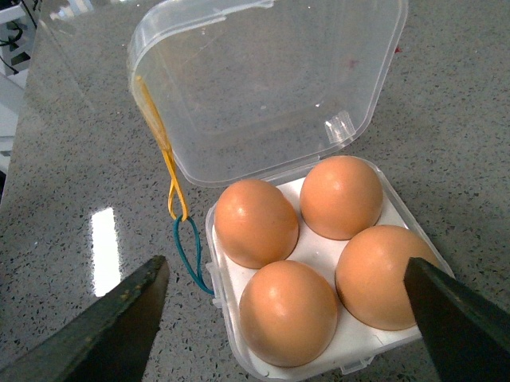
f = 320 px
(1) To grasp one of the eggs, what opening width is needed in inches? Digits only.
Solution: 1.5
